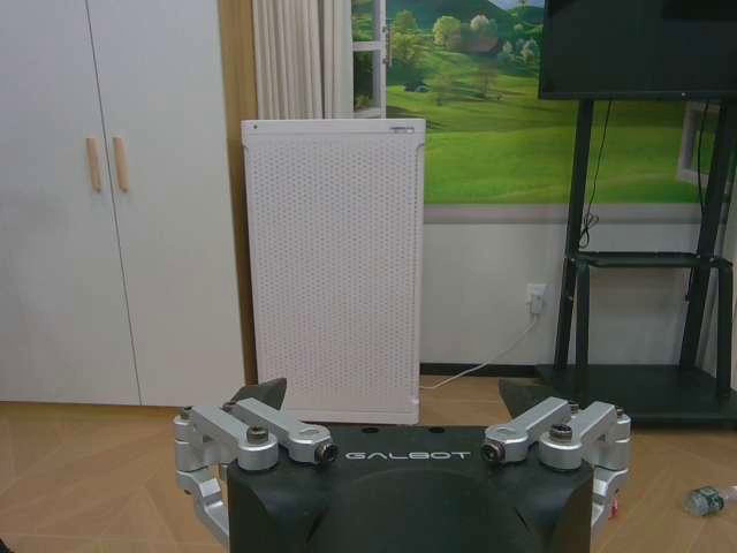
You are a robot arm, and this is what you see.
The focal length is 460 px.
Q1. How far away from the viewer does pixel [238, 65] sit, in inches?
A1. Somewhere near 58.7 in.

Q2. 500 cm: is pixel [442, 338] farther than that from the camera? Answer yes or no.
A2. no

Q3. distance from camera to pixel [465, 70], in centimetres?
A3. Looks like 175.3 cm.

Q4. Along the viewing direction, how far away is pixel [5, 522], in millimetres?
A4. I'd say 1192 mm.

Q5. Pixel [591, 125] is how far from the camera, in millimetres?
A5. Roughly 1640 mm.

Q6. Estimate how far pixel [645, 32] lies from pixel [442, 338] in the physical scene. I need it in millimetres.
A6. Best guess: 1330 mm.

